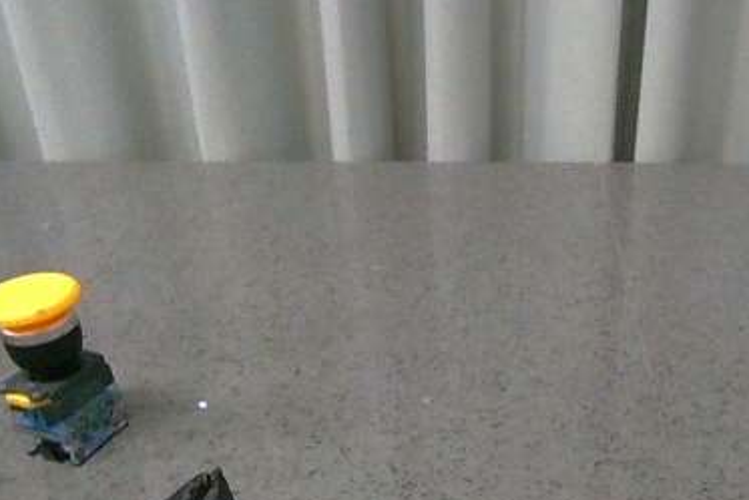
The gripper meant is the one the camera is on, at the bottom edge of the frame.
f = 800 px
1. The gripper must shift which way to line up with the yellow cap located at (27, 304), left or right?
left
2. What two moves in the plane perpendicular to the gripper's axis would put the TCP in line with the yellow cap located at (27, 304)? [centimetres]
Shift 18.2 centimetres left and 8.5 centimetres down.
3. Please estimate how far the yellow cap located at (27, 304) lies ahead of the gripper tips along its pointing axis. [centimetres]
Around 19.7 centimetres forward.
